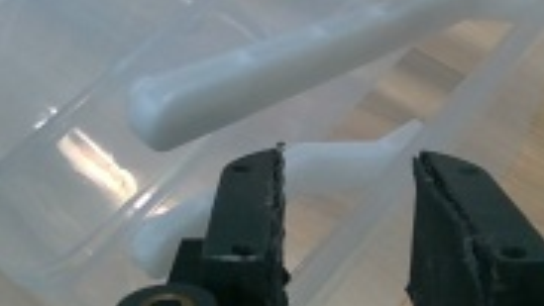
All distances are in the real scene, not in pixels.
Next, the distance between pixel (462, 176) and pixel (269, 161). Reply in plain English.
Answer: The segment joining pixel (462, 176) and pixel (269, 161) has a length of 3.2 cm.
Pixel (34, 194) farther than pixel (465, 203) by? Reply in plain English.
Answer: Along the viewing axis, pixel (34, 194) lies beyond pixel (465, 203) by 17.6 cm.
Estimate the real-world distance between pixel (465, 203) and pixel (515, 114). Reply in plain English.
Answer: The estimated distance from pixel (515, 114) to pixel (465, 203) is 14.6 cm.
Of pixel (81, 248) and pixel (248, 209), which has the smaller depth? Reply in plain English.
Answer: Of pixel (81, 248) and pixel (248, 209), the lower depth value goes to pixel (248, 209).
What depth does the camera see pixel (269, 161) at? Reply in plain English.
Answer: From the viewpoint of this photo, pixel (269, 161) is 10.8 cm away.
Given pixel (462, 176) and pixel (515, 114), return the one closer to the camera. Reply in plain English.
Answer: Of pixel (515, 114) and pixel (462, 176), the one nearer the lens is pixel (462, 176).
